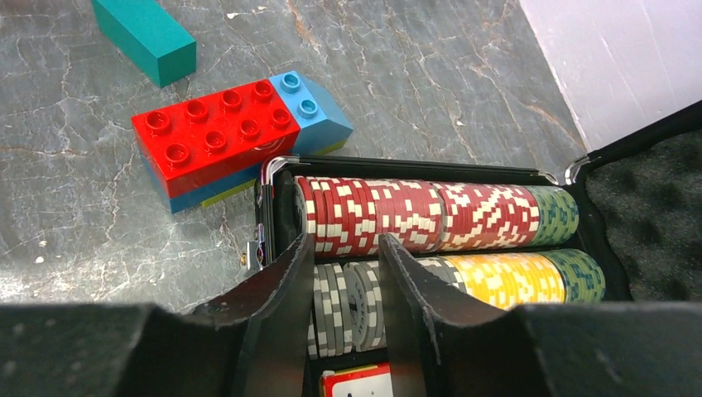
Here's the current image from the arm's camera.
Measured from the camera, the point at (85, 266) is 6 in away.
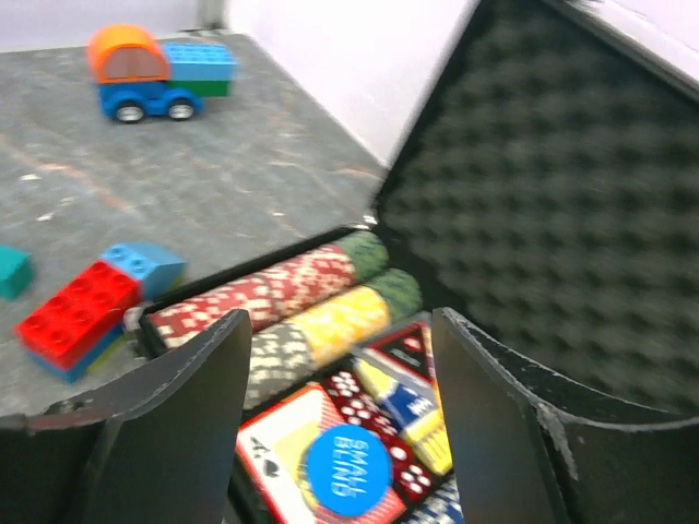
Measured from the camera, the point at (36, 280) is 13 in away.
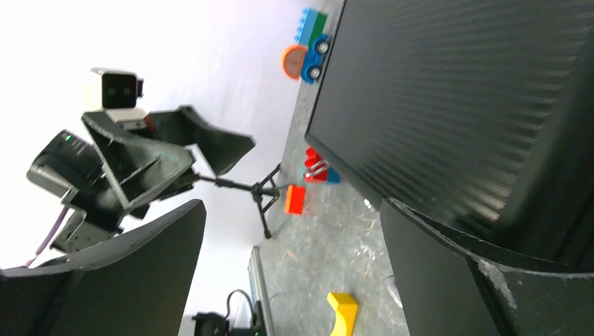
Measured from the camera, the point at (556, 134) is 4 in away.
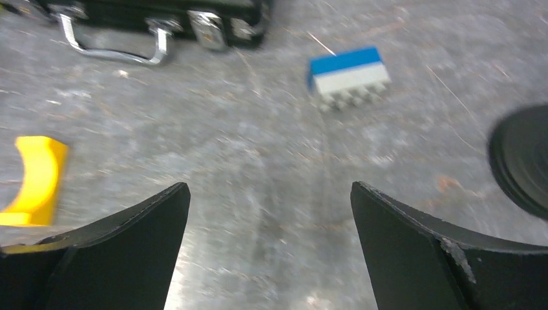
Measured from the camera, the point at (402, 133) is 10 in away.
